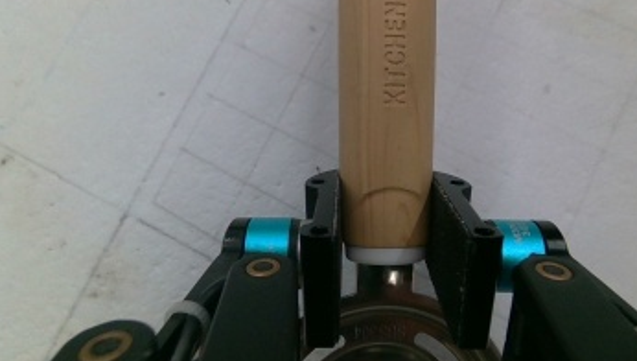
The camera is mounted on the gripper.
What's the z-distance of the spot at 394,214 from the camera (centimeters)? 8.7
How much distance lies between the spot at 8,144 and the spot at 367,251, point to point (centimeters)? 13.0
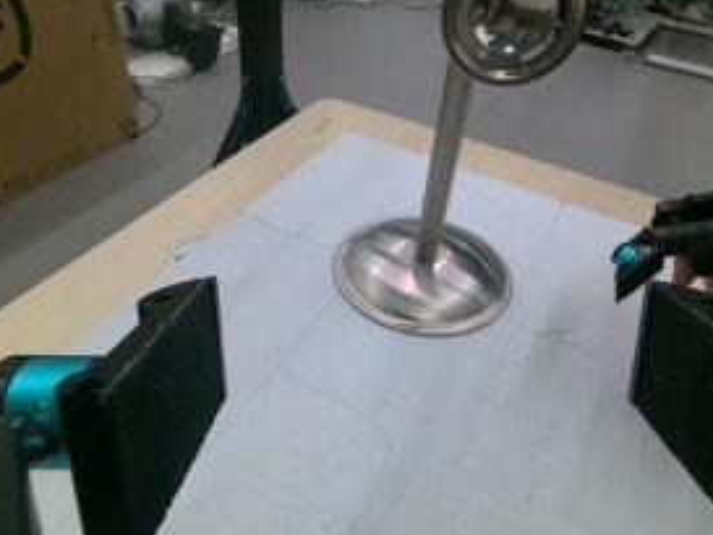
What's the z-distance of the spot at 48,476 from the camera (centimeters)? 31.6
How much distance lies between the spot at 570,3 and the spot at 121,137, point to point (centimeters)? 177.2
